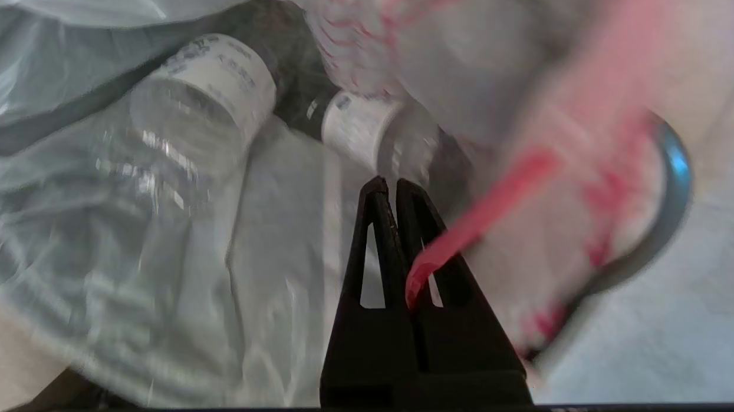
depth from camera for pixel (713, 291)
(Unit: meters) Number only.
0.436

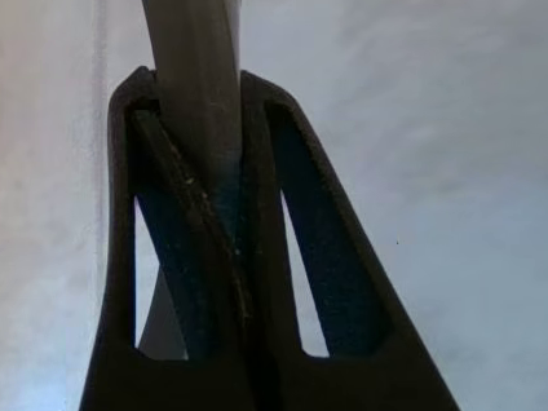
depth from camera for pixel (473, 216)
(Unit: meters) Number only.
0.385

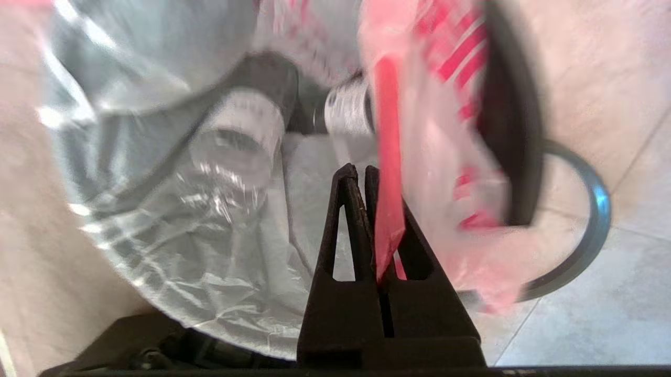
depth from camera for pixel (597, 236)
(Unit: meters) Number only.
0.432

